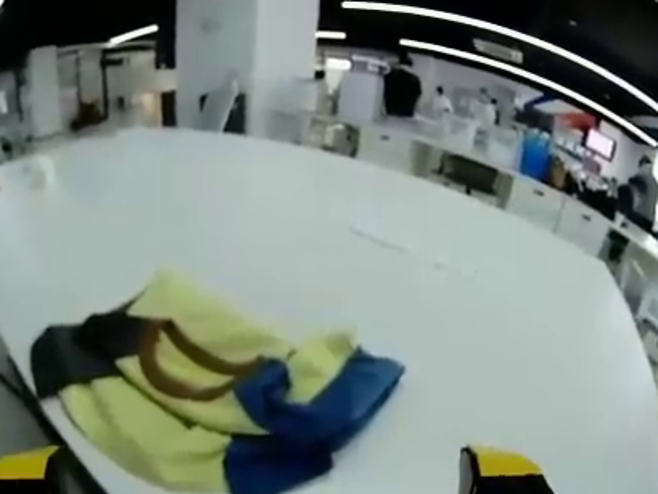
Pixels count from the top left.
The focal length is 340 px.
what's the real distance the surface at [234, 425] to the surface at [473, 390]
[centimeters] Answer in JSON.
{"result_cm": 26.8}
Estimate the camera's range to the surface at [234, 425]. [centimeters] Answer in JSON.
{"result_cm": 23.6}
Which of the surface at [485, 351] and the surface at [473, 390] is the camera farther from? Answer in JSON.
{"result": "surface at [485, 351]"}
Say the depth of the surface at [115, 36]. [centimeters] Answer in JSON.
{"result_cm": 481.3}
